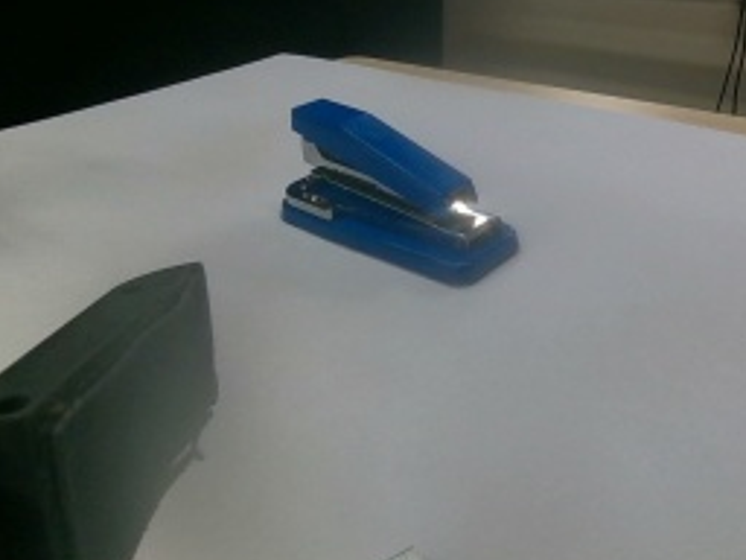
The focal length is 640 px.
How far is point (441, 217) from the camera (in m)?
0.294
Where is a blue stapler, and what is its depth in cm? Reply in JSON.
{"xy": [383, 199], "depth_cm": 31.6}
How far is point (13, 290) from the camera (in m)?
0.301
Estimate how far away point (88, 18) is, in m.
0.814
